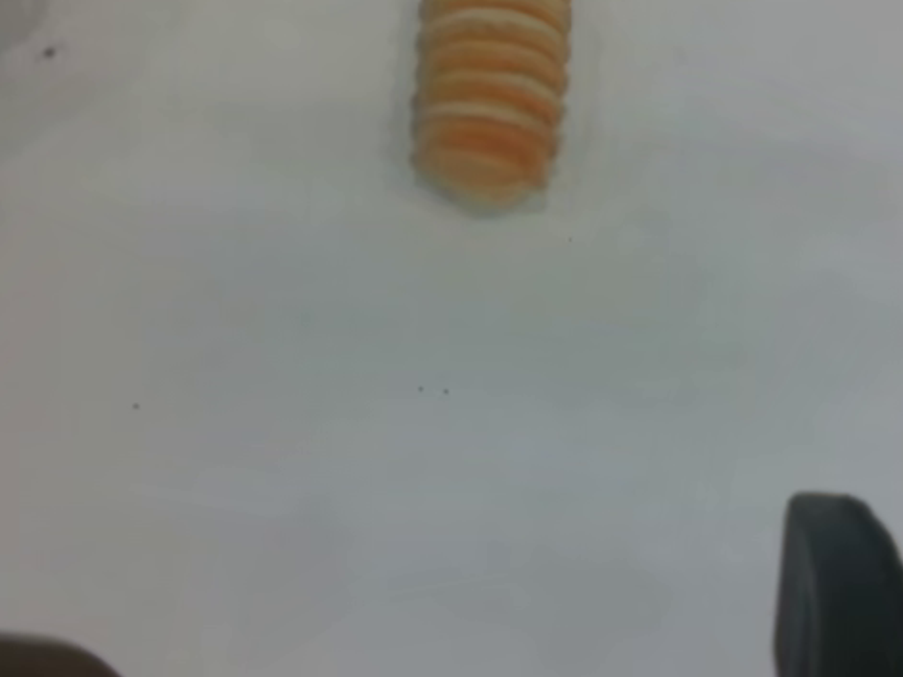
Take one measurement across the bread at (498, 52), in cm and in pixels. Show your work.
Real span ~ 6.1 cm
Edges: (418, 47), (567, 57)
Span in pixels = sqrt((567 - 418)**2 + (57 - 47)**2) = 149 px
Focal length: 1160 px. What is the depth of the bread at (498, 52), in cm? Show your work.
Distance from the camera = focal length * real span / span in pixels = 1160 * 6.1 / 149 = 47.5 cm
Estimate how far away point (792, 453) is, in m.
0.439
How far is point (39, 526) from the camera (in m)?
0.417
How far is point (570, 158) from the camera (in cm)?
49.4
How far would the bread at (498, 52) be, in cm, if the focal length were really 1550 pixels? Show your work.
Distance from the camera = focal length * real span / span in pixels = 1550 * 6.1 / 149 = 63.5 cm
